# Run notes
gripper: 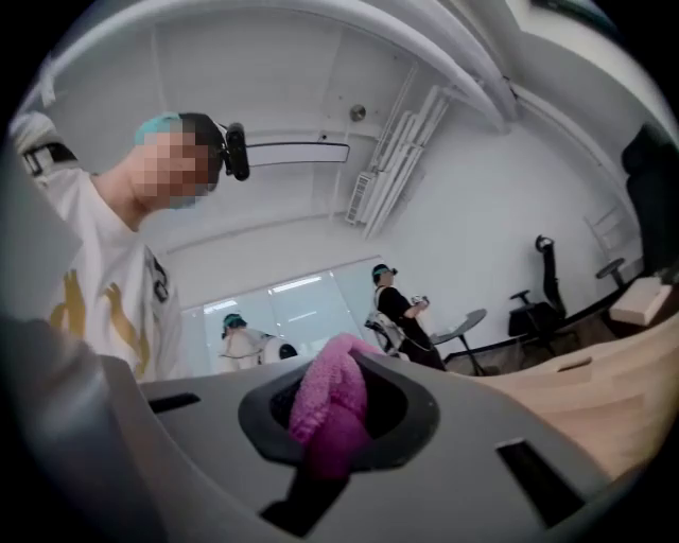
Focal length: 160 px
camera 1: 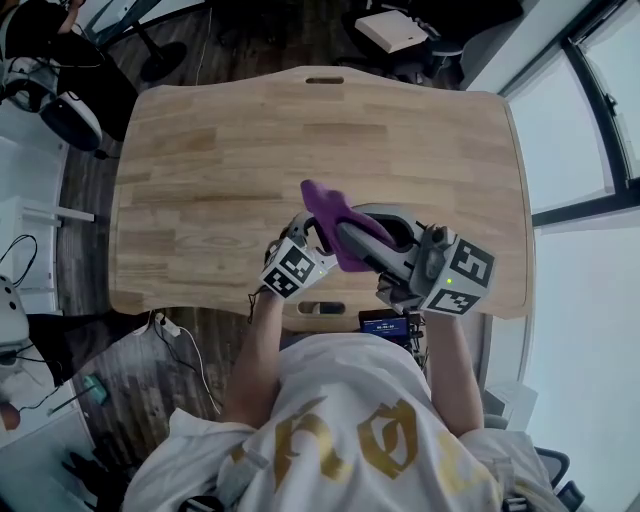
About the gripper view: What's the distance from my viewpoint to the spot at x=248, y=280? 2.28 meters
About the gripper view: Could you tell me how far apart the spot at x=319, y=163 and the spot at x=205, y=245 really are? 2.44 meters
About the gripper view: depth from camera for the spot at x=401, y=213 2.59 meters
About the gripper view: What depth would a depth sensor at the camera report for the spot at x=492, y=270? 1.46 meters
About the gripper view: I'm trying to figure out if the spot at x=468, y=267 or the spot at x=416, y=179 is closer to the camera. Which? the spot at x=468, y=267
